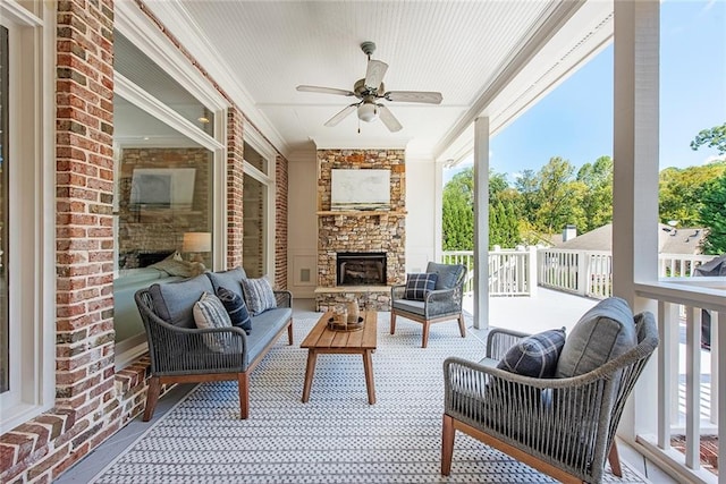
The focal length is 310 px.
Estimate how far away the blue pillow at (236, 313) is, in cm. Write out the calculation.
Edge pixels: (223, 287), (248, 334)
True span ≈ 44.0 cm
Apparent span = √((248 − 223)² + (334 − 287)²) = 53 px
Distance from the camera = focal length × true span / apparent span = 310 × 44.0 / 53 = 257.4 cm
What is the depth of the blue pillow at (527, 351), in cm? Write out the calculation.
Edge pixels: (496, 367), (565, 329)
True span ≈ 35.5 cm
Apparent span = √((565 − 496)² + (367 − 329)²) = 79 px
Distance from the camera = focal length × true span / apparent span = 310 × 35.5 / 79 = 139.3 cm
